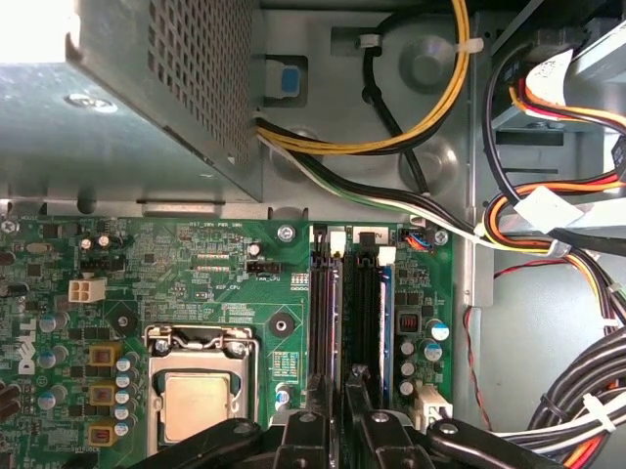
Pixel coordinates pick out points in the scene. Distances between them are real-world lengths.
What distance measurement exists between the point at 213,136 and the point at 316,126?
10.2 cm

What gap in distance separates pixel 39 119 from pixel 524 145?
19.5 centimetres

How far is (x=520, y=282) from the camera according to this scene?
0.196 metres

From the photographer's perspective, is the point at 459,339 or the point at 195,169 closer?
the point at 195,169

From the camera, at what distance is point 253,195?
16.9 centimetres

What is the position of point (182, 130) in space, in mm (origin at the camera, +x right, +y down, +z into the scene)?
(-26, -22, 77)

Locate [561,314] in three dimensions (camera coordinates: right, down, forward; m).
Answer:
(0.128, 0.038, 0.196)

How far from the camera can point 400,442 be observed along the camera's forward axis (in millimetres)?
84

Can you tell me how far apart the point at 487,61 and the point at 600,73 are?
0.234ft

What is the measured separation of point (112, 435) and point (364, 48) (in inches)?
8.71

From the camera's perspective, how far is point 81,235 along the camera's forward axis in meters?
0.184

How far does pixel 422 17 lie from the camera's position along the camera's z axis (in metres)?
0.194

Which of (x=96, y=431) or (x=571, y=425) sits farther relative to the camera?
(x=96, y=431)

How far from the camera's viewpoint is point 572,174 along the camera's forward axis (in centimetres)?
18.7

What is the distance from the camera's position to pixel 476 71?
187 mm

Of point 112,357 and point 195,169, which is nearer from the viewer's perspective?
point 195,169

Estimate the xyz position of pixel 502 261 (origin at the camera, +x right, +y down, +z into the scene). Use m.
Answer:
(0.096, 0.011, 0.195)

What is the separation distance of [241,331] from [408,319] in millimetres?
77

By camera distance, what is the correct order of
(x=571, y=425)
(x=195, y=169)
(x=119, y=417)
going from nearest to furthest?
(x=195, y=169)
(x=571, y=425)
(x=119, y=417)

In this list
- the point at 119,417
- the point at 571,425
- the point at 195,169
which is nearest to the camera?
the point at 195,169

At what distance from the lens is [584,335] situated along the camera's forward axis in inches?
7.73

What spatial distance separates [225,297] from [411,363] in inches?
3.53

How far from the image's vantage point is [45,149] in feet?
0.281
